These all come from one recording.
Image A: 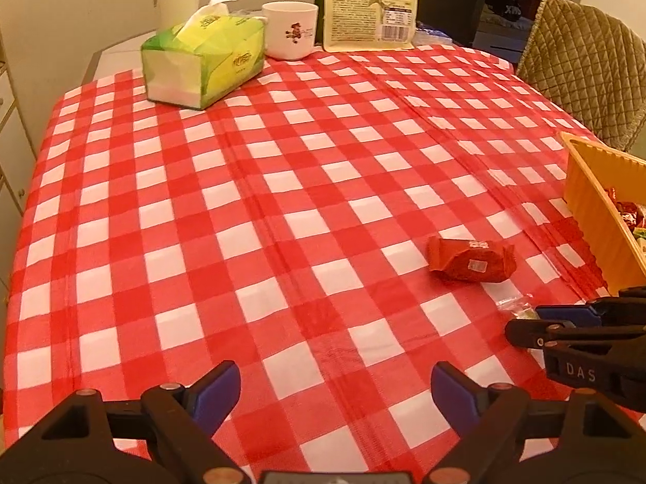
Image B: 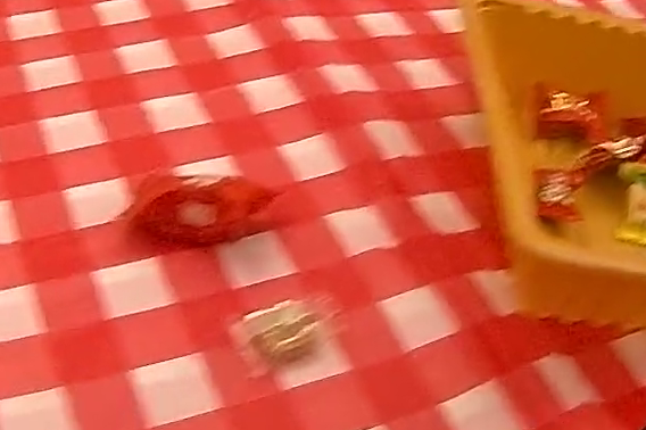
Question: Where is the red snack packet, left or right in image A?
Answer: right

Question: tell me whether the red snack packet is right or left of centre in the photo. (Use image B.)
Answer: left

